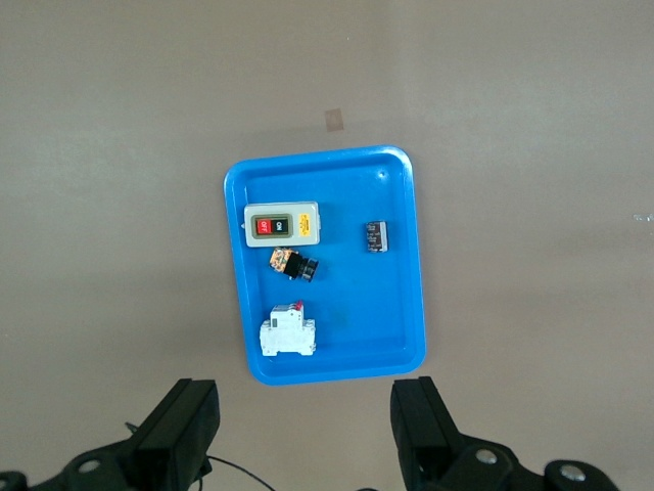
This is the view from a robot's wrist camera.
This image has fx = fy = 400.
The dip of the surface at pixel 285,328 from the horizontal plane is 1°.
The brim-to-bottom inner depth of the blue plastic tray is 3.0 cm.
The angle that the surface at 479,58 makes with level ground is 0°.
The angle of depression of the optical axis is 83°.
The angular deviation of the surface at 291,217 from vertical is 84°.
